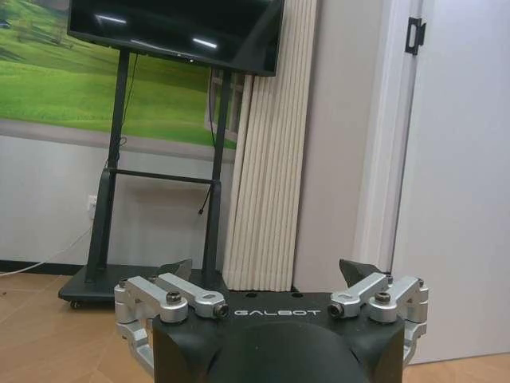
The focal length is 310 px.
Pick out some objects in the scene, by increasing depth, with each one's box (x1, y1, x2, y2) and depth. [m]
black door hinge: [405, 18, 426, 56]; 1.129 m
white door: [393, 0, 510, 361]; 1.191 m
black TV stand: [59, 49, 232, 307]; 1.372 m
black flat-screen television: [68, 0, 284, 76]; 1.529 m
green landscape picture: [0, 0, 212, 145]; 1.580 m
white wall socket: [87, 195, 97, 220]; 1.628 m

